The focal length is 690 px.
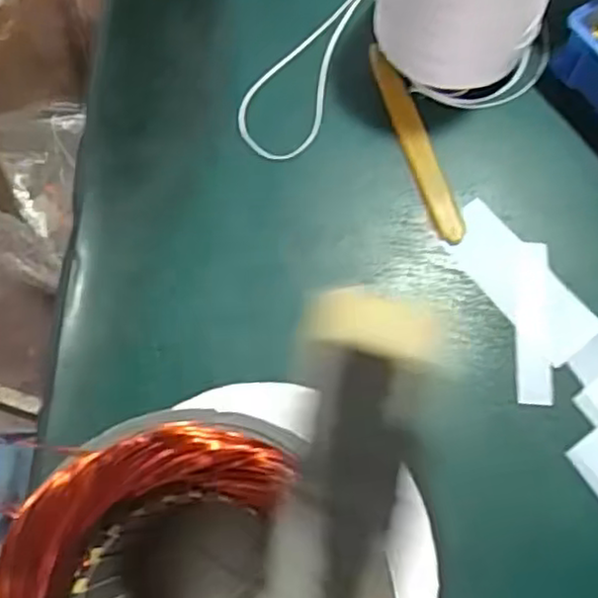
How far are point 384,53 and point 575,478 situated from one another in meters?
0.320

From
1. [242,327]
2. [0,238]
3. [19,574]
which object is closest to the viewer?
[19,574]

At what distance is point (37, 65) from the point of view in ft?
3.271

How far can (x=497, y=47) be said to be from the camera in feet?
1.511

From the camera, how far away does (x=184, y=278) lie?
1.568 feet

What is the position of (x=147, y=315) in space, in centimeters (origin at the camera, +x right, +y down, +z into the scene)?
(-10.3, 1.1, 47.3)

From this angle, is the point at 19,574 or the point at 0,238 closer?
the point at 19,574

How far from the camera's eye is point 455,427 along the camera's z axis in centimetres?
44.6

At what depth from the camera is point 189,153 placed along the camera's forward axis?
19.84 inches

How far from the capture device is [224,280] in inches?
18.76

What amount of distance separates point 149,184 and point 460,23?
0.241m

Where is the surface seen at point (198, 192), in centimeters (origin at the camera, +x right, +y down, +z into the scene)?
(-7.3, -7.7, 49.8)

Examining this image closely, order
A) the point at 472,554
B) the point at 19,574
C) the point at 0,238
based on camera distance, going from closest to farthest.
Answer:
the point at 19,574 → the point at 472,554 → the point at 0,238

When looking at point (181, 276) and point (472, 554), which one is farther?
point (181, 276)

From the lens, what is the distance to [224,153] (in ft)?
1.650

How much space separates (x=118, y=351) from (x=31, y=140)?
65.3 cm

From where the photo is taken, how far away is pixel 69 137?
1.005 metres

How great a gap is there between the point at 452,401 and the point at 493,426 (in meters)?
0.030

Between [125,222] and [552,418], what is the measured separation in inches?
12.47

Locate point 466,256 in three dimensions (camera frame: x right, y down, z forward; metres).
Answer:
(0.115, -0.029, 0.478)

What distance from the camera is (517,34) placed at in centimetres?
45.3

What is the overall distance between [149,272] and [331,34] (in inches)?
9.00

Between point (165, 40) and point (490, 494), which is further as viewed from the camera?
point (165, 40)
